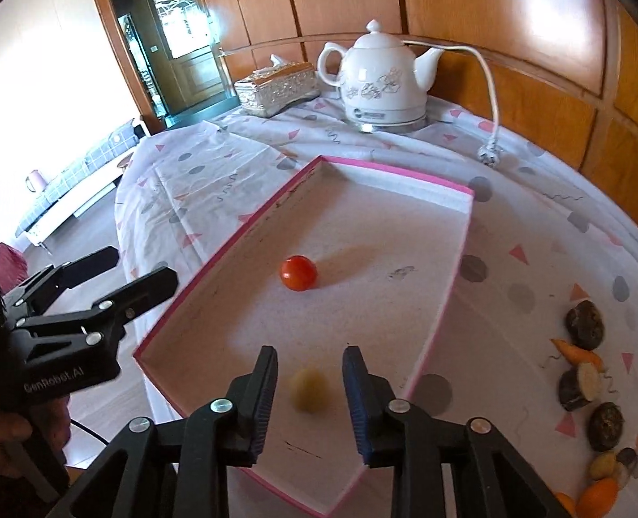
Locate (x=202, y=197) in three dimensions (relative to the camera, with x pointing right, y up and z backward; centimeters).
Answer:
(-16.8, 9.2, -37.0)

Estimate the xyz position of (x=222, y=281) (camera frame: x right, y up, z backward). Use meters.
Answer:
(-0.090, -0.021, -0.248)

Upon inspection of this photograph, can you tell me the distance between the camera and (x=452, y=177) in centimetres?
29.3

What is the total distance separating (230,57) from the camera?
1.06 meters

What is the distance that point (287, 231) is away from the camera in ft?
0.93

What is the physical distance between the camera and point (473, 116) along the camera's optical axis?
37.8 centimetres

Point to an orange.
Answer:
[598, 498]

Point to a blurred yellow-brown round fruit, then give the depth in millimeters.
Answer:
(310,390), 174 millimeters

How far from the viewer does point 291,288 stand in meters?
0.22

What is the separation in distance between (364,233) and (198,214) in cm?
22.0

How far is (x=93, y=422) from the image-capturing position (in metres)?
0.66

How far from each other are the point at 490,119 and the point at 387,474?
0.52 meters

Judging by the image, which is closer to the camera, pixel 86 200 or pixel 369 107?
pixel 369 107

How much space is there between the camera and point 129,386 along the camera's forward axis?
0.74 meters

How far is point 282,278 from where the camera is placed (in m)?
0.22

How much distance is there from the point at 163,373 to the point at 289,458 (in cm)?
13.0

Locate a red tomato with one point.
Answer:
[299,272]

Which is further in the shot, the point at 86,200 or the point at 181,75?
the point at 181,75

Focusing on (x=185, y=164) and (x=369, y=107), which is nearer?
(x=369, y=107)

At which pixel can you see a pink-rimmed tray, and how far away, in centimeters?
(396, 175), 28.7 centimeters

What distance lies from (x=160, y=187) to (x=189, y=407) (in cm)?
40.5
